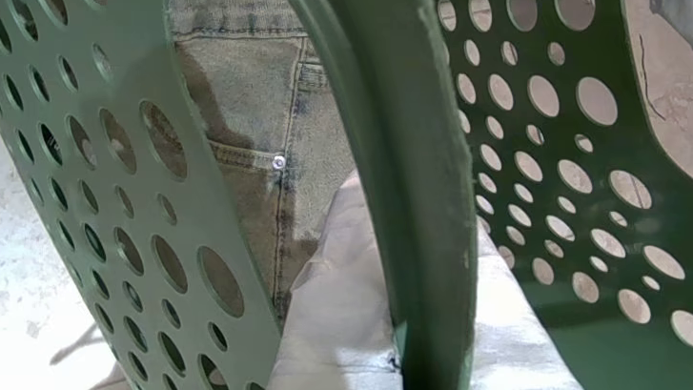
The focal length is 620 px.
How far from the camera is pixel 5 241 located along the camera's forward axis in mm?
692

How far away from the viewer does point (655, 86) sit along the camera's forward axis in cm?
98.1

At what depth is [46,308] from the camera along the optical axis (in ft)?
2.279

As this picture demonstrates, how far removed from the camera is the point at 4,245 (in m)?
0.691

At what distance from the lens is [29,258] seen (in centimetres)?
69.7

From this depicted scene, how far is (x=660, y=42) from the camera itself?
99.8 centimetres

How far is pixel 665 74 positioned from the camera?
98.9 centimetres
